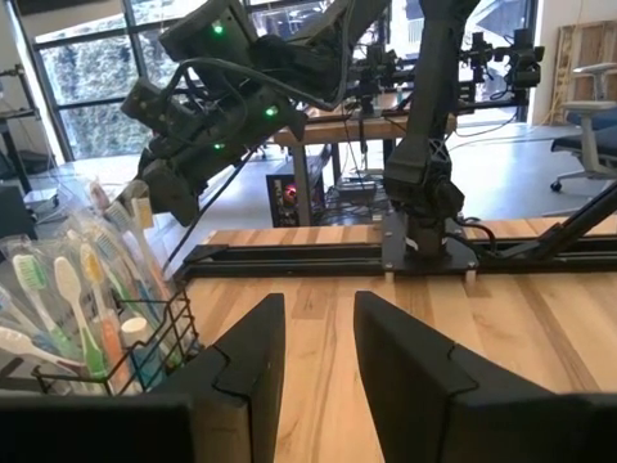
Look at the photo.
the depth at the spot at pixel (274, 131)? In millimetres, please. Approximately 400 millimetres
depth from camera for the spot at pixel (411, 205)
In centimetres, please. Approximately 57.3 centimetres
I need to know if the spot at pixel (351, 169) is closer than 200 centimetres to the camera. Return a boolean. False
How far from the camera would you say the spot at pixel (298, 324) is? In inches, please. Approximately 20.4 inches
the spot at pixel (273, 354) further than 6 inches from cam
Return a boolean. False
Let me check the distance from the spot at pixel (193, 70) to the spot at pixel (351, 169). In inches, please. Approximately 117.9 inches
